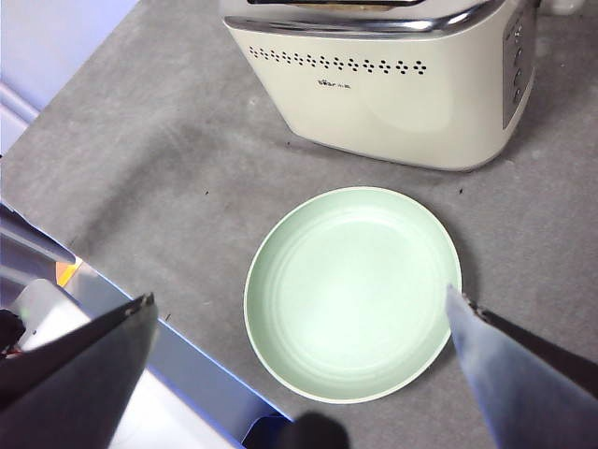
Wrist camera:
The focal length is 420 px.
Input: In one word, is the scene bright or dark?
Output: Bright
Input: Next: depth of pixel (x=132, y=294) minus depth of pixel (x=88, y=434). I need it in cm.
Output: 40.1 cm.
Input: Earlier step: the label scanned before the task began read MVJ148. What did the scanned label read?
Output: It read MVJ148.
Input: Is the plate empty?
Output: Yes, there is nothing on the plate.
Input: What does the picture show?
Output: A pale green plate sits on a grey surface in front of a cream toaster, with blurry gripper fingers at the lower edges.
